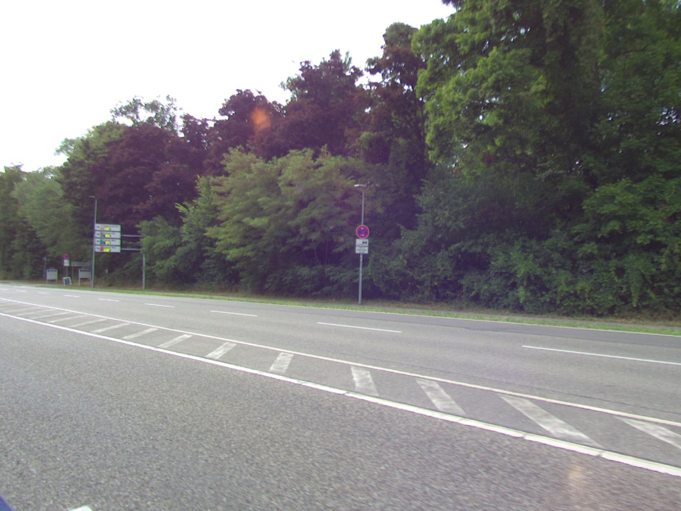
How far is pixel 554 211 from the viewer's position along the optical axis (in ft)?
63.3

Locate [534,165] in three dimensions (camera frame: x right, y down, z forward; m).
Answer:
(7.72, -3.48, 18.66)

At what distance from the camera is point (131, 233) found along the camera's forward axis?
45.3m

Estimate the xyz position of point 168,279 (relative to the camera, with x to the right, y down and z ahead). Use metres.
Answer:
(-13.58, 1.84, 38.93)

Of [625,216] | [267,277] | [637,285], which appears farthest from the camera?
[267,277]

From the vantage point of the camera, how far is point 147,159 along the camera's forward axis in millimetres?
45102

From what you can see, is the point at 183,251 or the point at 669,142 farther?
the point at 183,251

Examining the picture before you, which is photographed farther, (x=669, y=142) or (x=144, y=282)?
(x=144, y=282)

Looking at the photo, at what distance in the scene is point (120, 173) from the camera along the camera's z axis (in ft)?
166

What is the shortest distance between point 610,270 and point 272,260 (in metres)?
18.6

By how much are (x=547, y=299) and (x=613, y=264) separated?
7.91 ft

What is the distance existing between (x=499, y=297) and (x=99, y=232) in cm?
4026

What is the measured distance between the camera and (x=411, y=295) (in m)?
21.7

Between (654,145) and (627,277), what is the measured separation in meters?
4.74

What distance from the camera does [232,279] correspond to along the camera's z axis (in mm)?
34625

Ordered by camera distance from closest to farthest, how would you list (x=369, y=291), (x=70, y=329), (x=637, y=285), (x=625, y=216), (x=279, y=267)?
(x=70, y=329) < (x=637, y=285) < (x=625, y=216) < (x=369, y=291) < (x=279, y=267)

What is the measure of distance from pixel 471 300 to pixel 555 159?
9.19 metres

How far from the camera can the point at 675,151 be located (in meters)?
17.0

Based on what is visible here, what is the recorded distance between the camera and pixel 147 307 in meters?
20.6

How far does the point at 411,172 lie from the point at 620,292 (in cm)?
1155

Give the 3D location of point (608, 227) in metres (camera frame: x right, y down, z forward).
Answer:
(8.69, -0.89, 15.00)

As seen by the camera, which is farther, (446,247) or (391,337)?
(446,247)

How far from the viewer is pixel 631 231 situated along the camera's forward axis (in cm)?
1467
